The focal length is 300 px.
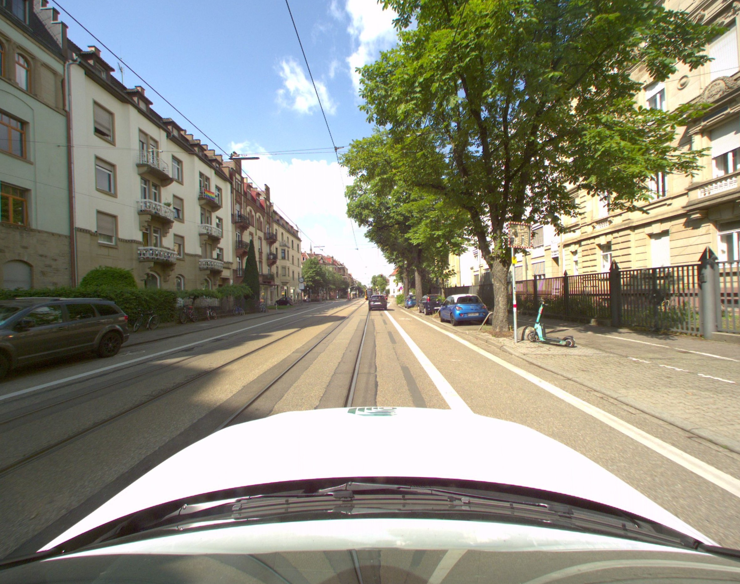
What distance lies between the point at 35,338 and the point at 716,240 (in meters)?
23.3

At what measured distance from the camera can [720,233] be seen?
12.9 metres

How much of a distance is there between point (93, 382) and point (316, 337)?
614 centimetres

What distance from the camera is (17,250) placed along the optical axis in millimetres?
14832

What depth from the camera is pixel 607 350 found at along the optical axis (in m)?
7.34

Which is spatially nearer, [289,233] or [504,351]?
[504,351]

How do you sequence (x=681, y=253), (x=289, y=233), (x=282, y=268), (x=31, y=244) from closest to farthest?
(x=681, y=253) < (x=31, y=244) < (x=282, y=268) < (x=289, y=233)

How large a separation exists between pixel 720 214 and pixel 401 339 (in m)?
14.5

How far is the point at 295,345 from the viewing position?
9.32m

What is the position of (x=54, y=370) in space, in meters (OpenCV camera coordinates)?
(-7.44, 1.84, 7.08)

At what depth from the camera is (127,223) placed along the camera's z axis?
21.5m

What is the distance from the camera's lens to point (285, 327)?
15327mm

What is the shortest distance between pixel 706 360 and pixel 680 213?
1231 cm

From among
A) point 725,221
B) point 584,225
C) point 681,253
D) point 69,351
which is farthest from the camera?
point 584,225

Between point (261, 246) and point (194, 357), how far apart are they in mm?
42883

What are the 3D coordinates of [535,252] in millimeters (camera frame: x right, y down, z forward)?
(14840, -3491, 27163)

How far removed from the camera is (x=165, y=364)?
7155 mm

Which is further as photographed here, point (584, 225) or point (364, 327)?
point (584, 225)

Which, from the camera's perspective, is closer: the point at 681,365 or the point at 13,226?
the point at 681,365

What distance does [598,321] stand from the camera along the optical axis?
11.5 metres

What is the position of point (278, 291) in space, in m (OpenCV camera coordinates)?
(-17.00, -0.16, 56.11)

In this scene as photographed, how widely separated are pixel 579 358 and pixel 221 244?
36.5 meters

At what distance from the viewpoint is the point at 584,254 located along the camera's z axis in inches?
804
